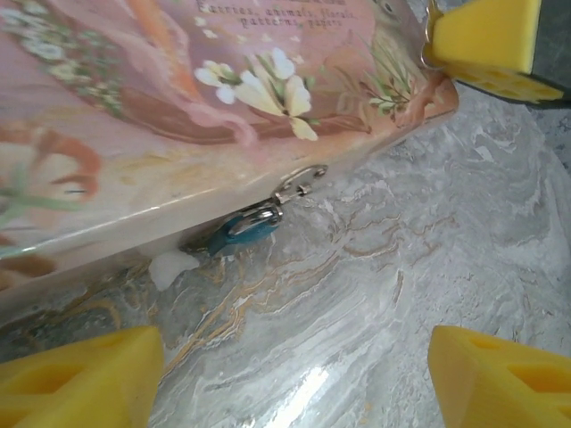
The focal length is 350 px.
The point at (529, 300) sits 0.325 m from the camera.
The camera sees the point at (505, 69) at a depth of 0.138 m.
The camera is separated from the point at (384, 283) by 0.224 m.
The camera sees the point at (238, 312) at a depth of 0.163 m.
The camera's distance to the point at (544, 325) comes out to 0.326 m.
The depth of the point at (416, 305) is 0.234 m.
